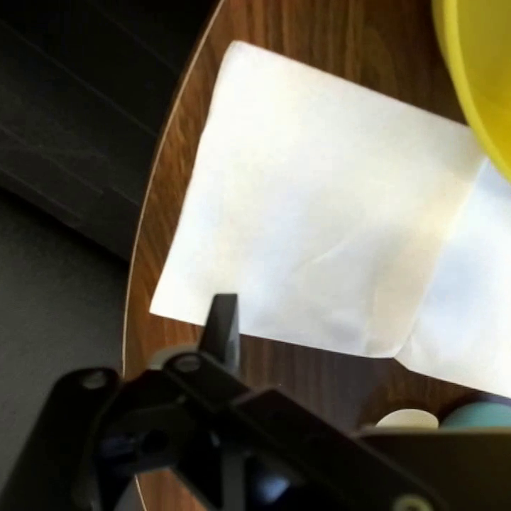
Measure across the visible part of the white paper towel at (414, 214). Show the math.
Physical span ≈ 12.2 cm
Endpoints: (373, 356), (443, 119)
Span in pixels = √((443 − 373)² + (356 − 119)²) = 247 px
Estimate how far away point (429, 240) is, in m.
0.250
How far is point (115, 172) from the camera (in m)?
1.202
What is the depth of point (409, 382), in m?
0.285
